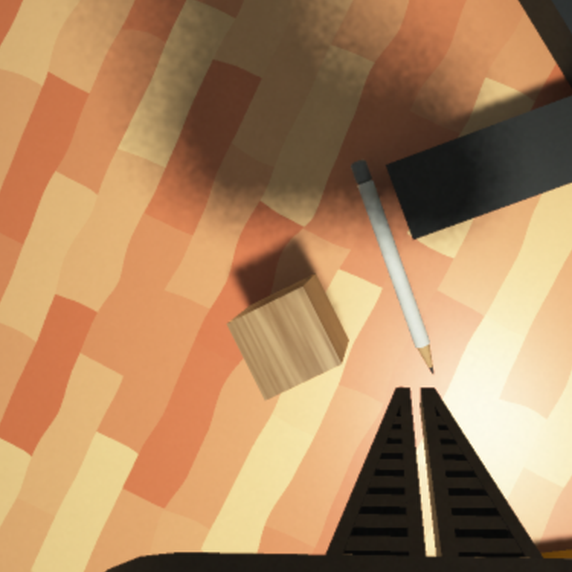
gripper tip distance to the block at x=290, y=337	78 millimetres
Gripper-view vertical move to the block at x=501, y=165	up
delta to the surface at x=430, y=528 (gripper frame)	right by 14 millimetres, down by 117 millimetres, forward by 68 millimetres
